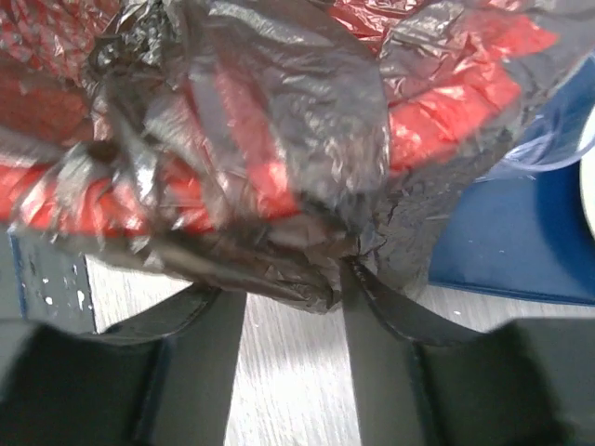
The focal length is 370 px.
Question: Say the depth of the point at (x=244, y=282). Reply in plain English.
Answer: The point at (x=244, y=282) sits about 0.102 m away.

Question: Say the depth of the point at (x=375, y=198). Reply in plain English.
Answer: The point at (x=375, y=198) sits about 0.079 m away.

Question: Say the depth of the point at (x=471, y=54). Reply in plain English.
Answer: The point at (x=471, y=54) sits about 0.081 m away.

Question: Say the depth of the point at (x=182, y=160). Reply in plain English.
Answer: The point at (x=182, y=160) sits about 0.077 m away.

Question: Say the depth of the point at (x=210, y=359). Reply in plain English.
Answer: The point at (x=210, y=359) sits about 0.084 m away.

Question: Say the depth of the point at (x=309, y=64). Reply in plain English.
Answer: The point at (x=309, y=64) sits about 0.083 m away.

